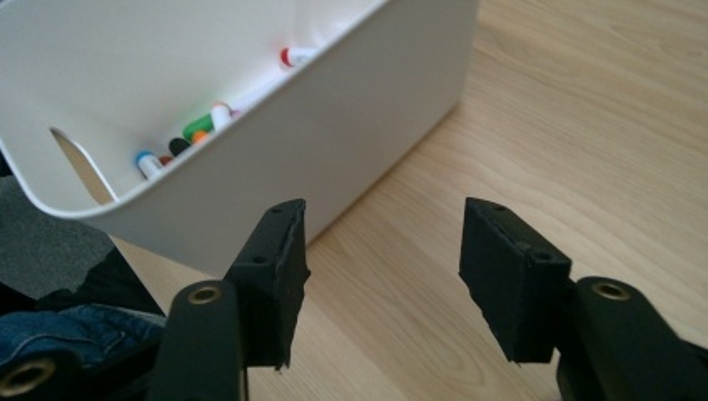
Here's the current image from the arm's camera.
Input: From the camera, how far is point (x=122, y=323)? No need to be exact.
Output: The camera is 32cm from point (x=122, y=323).
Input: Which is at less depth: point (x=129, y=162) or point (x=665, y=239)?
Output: The closer one is point (x=665, y=239).
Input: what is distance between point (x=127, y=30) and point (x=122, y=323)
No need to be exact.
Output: Just about 25cm.
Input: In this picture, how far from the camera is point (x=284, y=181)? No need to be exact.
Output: Roughly 18cm.
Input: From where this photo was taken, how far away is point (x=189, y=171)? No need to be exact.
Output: Close to 14cm.
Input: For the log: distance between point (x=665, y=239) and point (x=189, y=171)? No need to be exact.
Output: That's roughly 28cm.
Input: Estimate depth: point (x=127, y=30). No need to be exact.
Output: 25cm from the camera.
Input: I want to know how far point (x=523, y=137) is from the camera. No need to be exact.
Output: Around 27cm.
